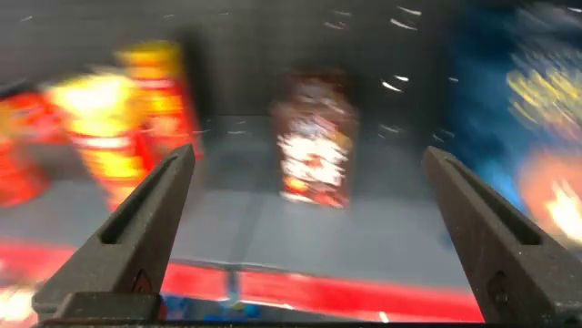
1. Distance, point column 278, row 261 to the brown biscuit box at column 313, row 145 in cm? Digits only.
15.6
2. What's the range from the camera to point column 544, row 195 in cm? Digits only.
32.1
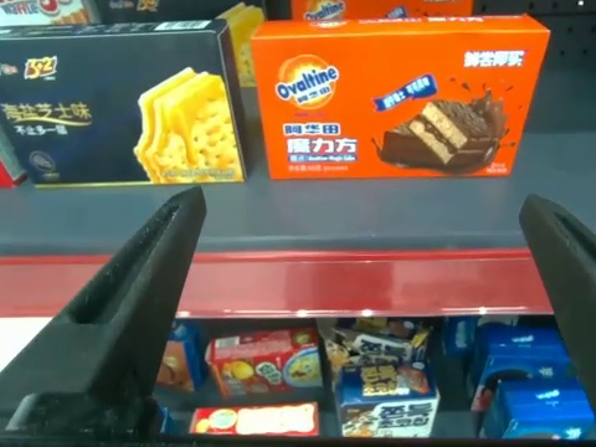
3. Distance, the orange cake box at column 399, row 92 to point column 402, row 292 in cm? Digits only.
12.5
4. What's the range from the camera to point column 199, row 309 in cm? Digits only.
26.1
